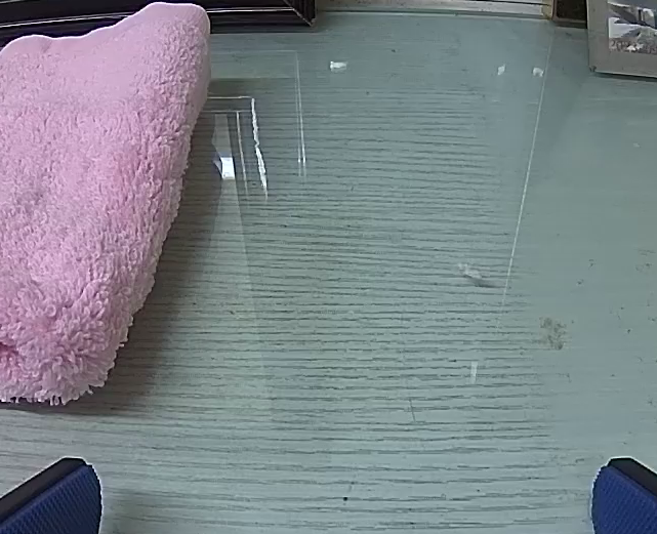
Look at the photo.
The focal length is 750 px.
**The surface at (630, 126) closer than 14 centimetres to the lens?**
no

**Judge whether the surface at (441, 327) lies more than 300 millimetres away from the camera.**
no

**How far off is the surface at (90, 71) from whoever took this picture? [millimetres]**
251 millimetres

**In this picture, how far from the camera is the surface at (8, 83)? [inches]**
10.3 inches

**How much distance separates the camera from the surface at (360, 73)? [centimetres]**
33.4 centimetres

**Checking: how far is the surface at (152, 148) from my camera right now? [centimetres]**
21.4 centimetres

